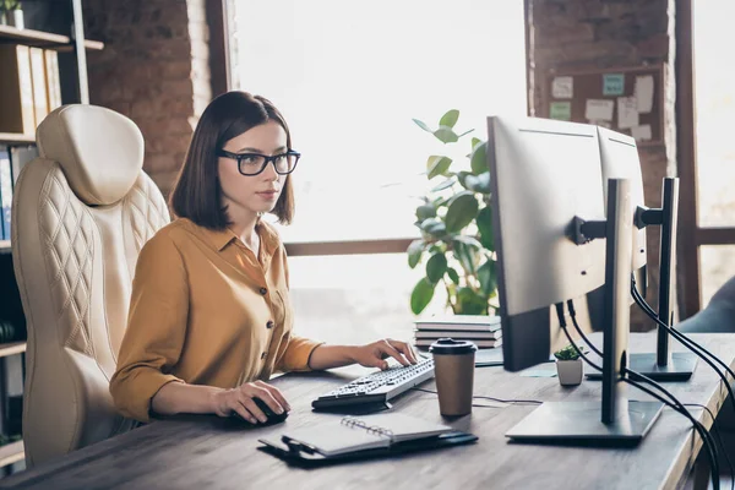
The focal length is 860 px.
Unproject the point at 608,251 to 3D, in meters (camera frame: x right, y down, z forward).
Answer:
(0.35, 0.01, 1.25)

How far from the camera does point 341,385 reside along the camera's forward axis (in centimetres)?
174

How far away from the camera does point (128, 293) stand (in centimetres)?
206

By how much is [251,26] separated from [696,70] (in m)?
2.21

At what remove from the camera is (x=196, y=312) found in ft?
5.66

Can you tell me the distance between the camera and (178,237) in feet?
5.75

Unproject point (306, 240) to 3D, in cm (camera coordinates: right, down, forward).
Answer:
(-31, -2, 441)

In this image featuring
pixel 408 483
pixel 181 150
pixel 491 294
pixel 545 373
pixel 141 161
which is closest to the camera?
pixel 408 483

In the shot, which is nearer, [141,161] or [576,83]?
[141,161]

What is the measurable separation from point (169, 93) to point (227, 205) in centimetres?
263

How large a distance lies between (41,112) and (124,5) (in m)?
1.24

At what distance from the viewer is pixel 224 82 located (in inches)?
175

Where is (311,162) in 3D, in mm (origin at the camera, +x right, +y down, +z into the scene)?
(-287, -426, 4453)

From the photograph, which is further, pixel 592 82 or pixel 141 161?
pixel 592 82

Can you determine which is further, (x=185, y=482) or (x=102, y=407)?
(x=102, y=407)

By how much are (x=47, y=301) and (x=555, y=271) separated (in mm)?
1137

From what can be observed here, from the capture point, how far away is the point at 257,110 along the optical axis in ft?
6.04

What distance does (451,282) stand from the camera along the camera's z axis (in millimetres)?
3873

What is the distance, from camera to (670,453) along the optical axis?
1165 millimetres

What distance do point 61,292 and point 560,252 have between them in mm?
1125

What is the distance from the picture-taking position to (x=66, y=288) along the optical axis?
1.87 m

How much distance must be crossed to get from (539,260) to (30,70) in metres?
2.72

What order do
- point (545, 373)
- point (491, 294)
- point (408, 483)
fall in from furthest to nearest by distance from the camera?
point (491, 294), point (545, 373), point (408, 483)
